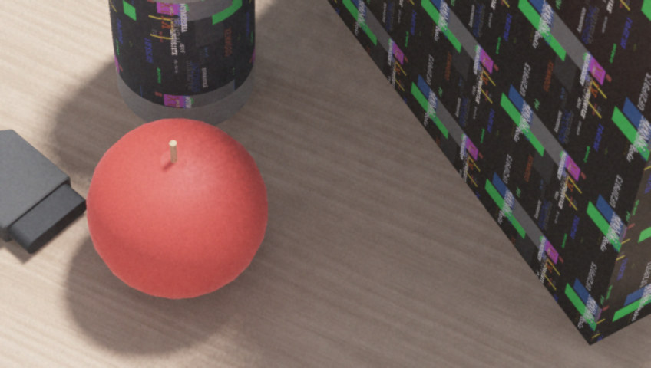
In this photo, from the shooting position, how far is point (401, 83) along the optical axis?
69.9 centimetres

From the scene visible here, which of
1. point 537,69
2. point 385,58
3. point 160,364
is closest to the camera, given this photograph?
point 537,69

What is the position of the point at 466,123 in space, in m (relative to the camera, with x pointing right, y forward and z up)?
(0.053, 0.659, 0.023)

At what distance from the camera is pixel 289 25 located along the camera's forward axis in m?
0.726

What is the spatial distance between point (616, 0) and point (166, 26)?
18.7 centimetres

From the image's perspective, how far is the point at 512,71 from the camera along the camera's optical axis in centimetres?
60.5

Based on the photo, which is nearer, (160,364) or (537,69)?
(537,69)

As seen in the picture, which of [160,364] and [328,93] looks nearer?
[160,364]

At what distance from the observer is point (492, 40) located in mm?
609

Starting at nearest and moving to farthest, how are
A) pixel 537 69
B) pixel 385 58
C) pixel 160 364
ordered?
1. pixel 537 69
2. pixel 160 364
3. pixel 385 58

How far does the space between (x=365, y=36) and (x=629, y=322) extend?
16.1 cm

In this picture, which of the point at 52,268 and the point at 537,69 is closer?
the point at 537,69

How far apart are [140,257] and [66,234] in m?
0.064

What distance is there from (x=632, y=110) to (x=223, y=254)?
0.157 m

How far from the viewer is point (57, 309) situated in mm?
646

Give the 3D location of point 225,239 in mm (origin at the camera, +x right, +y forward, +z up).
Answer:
(-35, 612, -19)

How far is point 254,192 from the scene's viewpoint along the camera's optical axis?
0.622 m

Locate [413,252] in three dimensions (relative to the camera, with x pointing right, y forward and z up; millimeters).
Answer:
(33, 665, -26)

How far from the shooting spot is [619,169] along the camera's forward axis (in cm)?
56.6

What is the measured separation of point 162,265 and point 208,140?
0.155 feet

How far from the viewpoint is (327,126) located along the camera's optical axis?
697 millimetres

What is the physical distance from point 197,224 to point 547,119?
12.5 cm

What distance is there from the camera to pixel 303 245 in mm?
665
